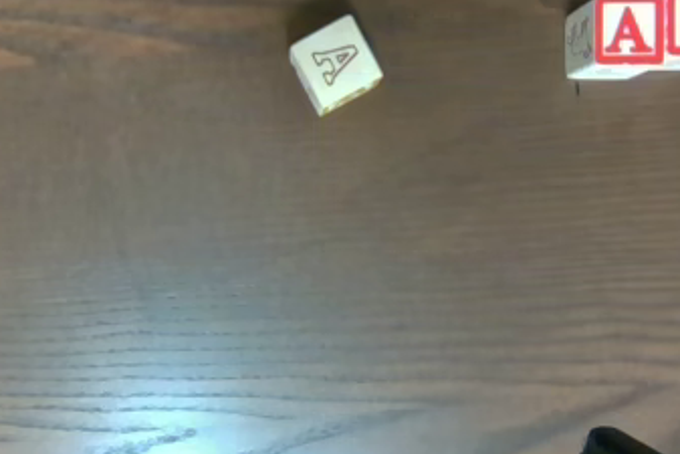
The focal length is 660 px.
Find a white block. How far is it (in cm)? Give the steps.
Pixel: (333, 61)
Edge pixels: (317, 31), (353, 98)
Size in pixels = √((353 - 317)² + (98 - 31)²) = 76 px
Physical size ≈ 3.3 cm
Depth = focal length × physical size / size in pixels = 660 × 3.3 / 76 = 28.7 cm
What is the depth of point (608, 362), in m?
0.31
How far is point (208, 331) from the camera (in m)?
0.31
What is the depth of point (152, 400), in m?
0.32
